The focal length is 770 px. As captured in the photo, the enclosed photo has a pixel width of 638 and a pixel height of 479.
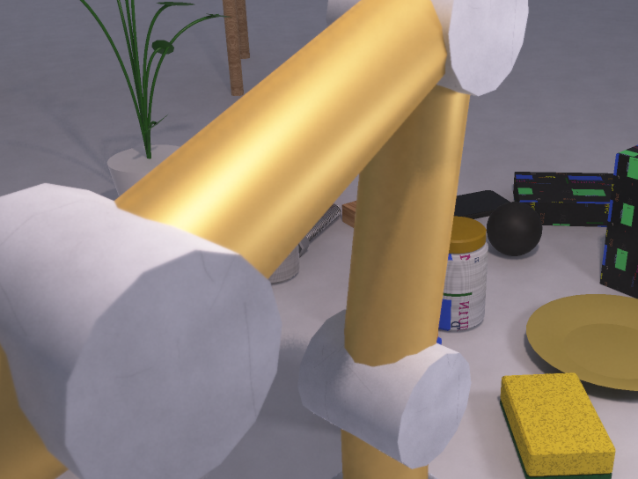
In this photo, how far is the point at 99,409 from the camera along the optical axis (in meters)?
0.201

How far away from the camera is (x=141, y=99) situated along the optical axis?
100.7 cm

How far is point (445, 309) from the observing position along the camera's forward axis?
2.586 ft

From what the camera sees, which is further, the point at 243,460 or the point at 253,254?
the point at 243,460

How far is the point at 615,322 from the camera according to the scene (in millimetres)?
796

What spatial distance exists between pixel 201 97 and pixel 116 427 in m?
1.561

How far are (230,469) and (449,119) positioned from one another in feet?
1.183

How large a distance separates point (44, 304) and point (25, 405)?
28 mm

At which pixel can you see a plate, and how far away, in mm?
[608,341], 767 mm

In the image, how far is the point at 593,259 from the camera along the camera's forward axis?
935mm

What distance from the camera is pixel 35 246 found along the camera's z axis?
0.224 meters

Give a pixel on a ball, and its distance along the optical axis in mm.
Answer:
[514, 228], 912 mm

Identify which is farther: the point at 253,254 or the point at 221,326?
the point at 253,254

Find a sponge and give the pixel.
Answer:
[555, 429]

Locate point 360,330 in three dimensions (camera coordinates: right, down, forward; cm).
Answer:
(2.5, 5.5, 46.4)

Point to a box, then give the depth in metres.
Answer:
(566,196), 1.025 metres

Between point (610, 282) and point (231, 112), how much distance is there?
0.681 m

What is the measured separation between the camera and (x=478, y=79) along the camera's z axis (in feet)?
1.333

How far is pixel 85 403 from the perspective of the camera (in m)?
0.197

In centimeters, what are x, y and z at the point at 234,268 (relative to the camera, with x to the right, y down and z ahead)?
(-2.4, 0.8, 22.2)

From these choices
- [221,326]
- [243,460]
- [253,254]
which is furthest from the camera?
[243,460]
